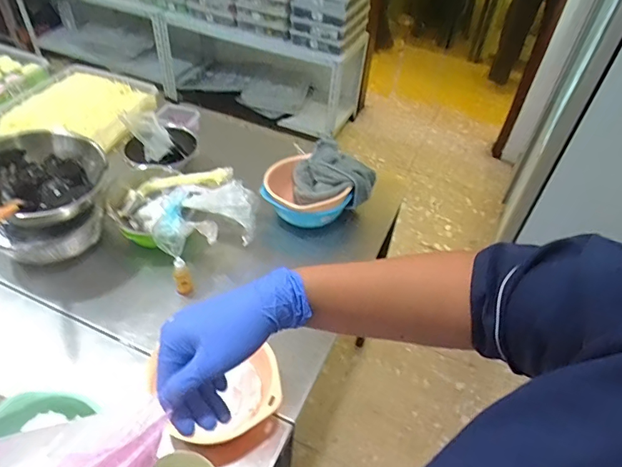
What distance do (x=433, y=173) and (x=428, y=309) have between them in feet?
6.546

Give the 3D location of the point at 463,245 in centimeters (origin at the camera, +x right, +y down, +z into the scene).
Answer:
(64.5, 5.2, 197.1)

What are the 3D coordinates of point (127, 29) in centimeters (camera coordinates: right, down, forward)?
(-98.2, -108.9, 248.2)

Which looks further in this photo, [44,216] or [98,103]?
[98,103]

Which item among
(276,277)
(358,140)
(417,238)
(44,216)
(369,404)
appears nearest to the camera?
(276,277)

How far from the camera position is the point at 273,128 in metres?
2.473

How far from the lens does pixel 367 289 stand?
39.2 cm

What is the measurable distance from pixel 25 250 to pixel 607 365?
865mm

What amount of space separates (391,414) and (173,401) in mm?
1214

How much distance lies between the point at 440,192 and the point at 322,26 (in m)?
0.932

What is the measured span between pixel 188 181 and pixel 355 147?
158.5cm

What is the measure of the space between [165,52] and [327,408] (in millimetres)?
1936

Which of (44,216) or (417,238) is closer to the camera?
(44,216)

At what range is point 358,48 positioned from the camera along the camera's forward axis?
237.2 centimetres

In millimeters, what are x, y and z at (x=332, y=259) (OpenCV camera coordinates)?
(47, 56, 1012)

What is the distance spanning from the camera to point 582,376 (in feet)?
0.768

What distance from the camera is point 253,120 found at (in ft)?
8.108

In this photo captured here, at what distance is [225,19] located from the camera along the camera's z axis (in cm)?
222.2

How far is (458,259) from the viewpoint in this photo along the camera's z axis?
42.2 cm

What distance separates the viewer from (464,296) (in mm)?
393

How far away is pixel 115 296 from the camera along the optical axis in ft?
2.804

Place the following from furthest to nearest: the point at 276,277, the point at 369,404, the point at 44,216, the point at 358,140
the point at 358,140 > the point at 369,404 > the point at 44,216 > the point at 276,277
